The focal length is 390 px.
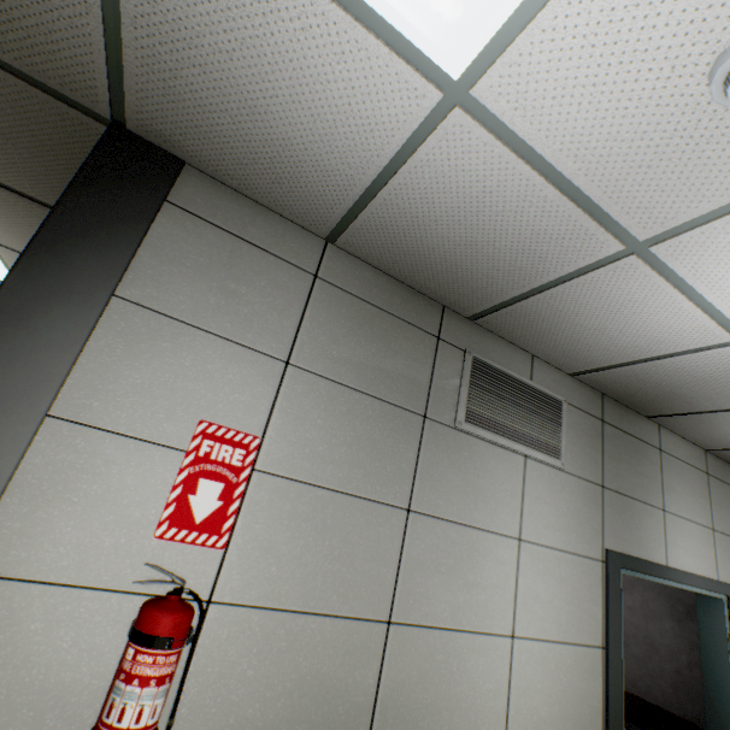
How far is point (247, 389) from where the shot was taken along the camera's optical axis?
5.51ft

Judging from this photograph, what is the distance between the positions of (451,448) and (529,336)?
90cm

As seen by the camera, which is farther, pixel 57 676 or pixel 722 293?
pixel 722 293

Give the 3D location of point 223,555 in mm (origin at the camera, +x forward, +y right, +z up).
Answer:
(1508, -545, -734)

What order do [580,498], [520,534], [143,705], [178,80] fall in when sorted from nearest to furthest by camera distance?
[143,705] < [178,80] < [520,534] < [580,498]

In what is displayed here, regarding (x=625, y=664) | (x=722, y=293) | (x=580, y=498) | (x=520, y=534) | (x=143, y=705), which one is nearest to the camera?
(x=143, y=705)

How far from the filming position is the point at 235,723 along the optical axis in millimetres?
1421

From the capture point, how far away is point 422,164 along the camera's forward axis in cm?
145

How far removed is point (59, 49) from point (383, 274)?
1565mm

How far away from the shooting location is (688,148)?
1174 millimetres

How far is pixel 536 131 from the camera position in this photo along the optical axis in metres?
1.23

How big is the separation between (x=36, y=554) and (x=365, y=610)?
1.25 metres

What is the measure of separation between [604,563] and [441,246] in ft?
7.83

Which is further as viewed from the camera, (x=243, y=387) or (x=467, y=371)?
(x=467, y=371)

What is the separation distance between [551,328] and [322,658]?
2.04 metres

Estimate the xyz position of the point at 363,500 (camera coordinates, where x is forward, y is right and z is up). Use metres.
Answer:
(1.84, -0.01, -0.64)

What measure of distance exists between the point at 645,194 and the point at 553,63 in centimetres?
61

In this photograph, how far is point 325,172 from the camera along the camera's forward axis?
5.23 feet

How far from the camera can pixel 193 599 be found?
4.70 feet

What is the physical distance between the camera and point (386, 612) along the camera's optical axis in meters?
1.78

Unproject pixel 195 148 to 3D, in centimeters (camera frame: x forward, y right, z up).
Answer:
(164, -72, 93)

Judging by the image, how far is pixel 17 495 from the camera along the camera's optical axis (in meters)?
1.26
